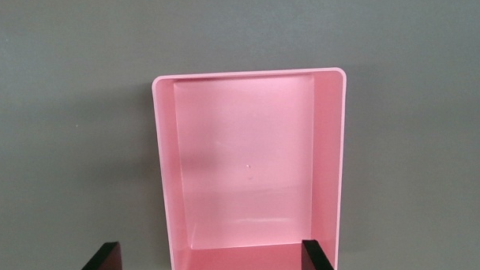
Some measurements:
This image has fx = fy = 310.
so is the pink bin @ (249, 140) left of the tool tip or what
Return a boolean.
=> false
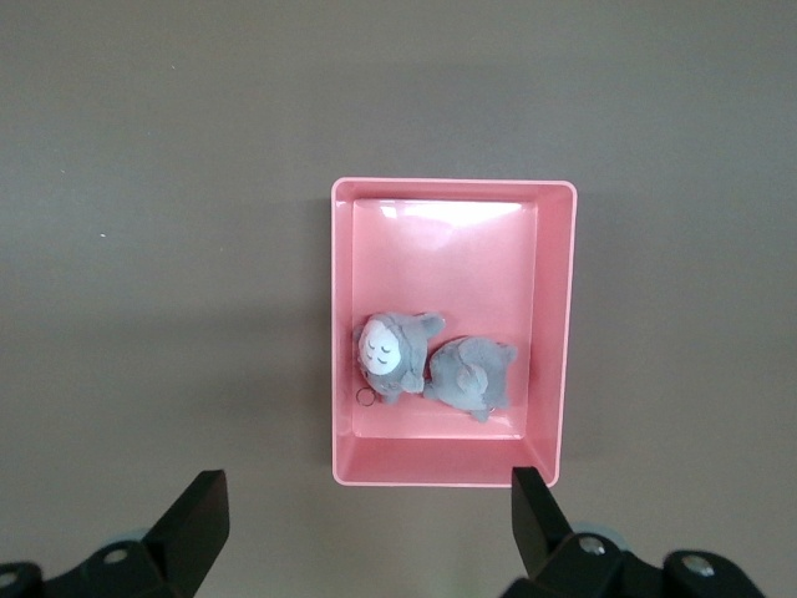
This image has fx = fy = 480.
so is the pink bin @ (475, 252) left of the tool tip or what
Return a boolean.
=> false
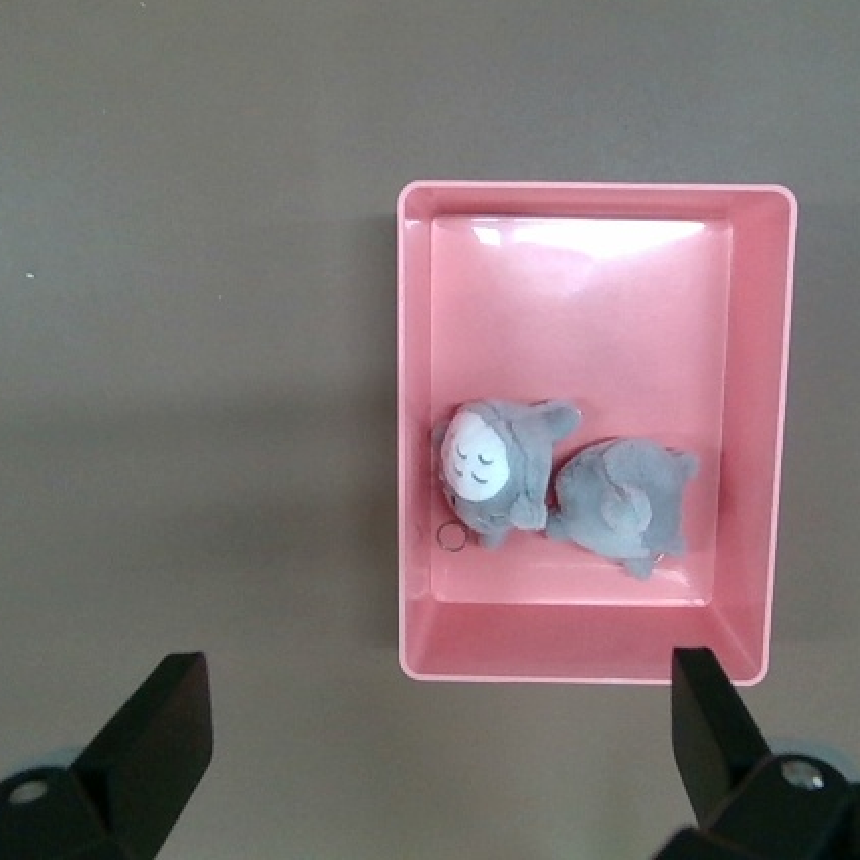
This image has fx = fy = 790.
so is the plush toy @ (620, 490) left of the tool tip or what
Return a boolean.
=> false
